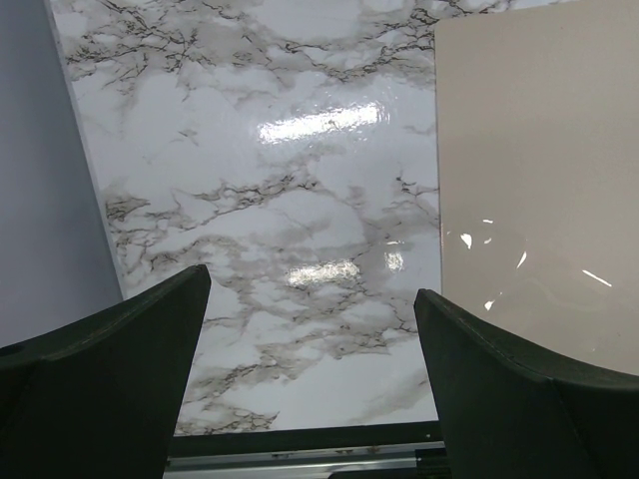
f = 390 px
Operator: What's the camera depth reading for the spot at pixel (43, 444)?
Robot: Approx. 6.5cm
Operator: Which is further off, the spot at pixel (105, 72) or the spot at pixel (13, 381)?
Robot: The spot at pixel (105, 72)
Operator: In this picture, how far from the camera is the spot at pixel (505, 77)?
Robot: Approx. 28.0cm
